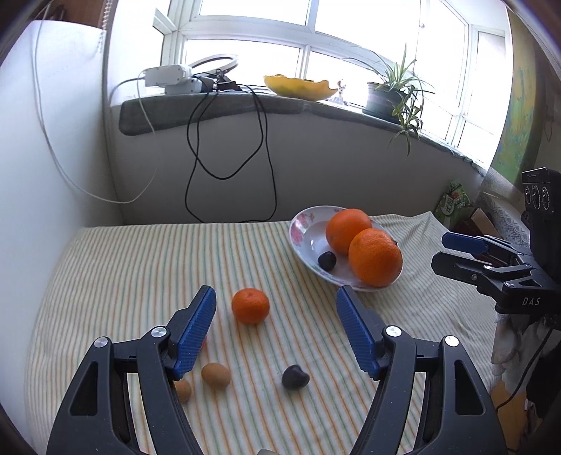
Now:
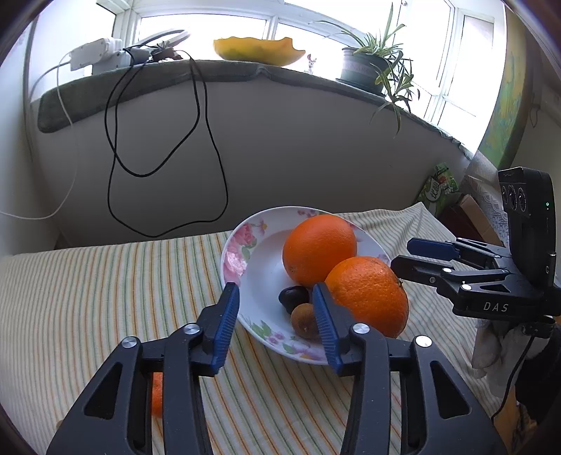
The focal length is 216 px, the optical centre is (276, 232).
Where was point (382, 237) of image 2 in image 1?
[394, 233]
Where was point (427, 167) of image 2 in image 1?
[441, 185]
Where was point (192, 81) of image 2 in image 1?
[257, 112]
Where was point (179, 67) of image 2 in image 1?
[245, 100]
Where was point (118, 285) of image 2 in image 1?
[212, 246]
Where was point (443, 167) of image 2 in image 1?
[456, 184]
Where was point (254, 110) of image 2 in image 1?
[300, 137]
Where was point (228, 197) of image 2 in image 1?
[277, 203]
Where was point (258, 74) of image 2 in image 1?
[305, 109]
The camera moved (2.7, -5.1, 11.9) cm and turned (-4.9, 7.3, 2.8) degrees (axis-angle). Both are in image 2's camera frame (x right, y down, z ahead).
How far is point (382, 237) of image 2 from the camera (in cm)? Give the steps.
Match in image 1: (394, 233)
Lens distortion: too large to triangulate
Estimated depth: about 29.6 cm
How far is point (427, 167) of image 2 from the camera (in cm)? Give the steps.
Match in image 1: (441, 185)
Lens distortion: too large to triangulate
Estimated depth: about 64.9 cm
